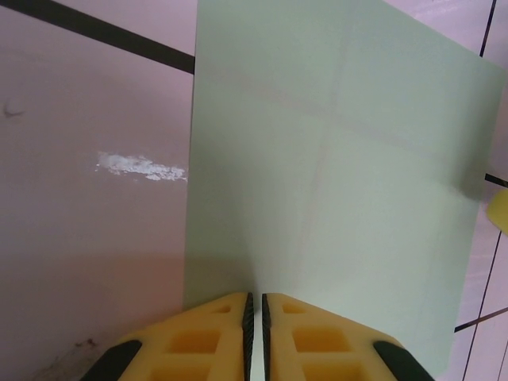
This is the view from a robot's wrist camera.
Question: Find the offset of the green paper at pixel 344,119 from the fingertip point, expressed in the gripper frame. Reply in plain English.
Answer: Along the gripper's own axes, the green paper at pixel 344,119 is offset from the fingertips by 2.9 cm right, 4.7 cm up and 3.6 cm forward.

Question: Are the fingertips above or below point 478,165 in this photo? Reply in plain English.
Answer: In the photo, the fingertips are below point 478,165.

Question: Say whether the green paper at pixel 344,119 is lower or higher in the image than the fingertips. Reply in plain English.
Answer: The green paper at pixel 344,119 is higher in the image.

